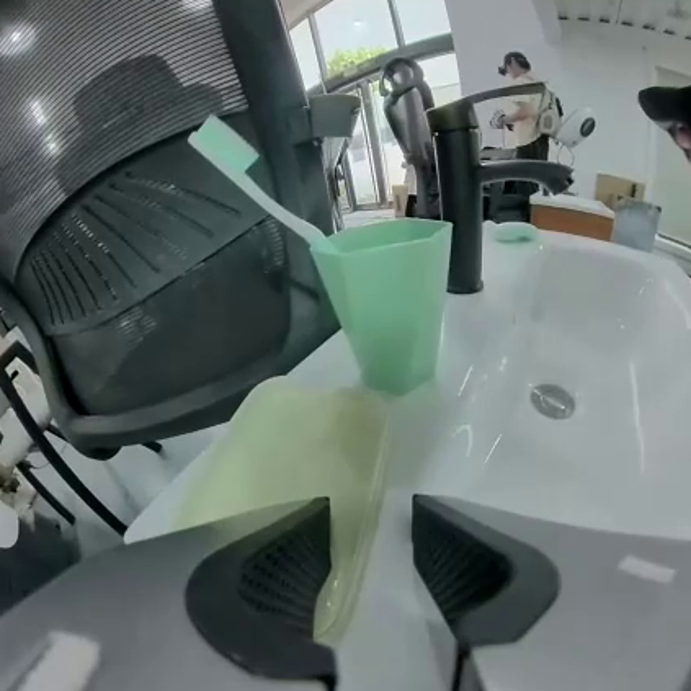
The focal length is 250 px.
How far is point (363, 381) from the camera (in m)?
0.159
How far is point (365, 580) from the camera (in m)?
0.084
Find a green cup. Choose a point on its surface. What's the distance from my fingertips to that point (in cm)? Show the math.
Where the fingertips would meet: pixel (390, 493), depth ≈ 11.0 cm
Green cup: pixel (384, 271), depth ≈ 10.1 cm
Ahead = object depth − fingertip depth = 10.1 − 11.0 = -0.9 cm
Right of the fingertips ≈ -0.3 cm
Down from the fingertips ≈ -10.0 cm
Distance = √(ahead² + right² + down²) = √((-0.9)² + (-0.3)² + (-10.0)²) = 10.0 cm
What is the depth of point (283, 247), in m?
0.186
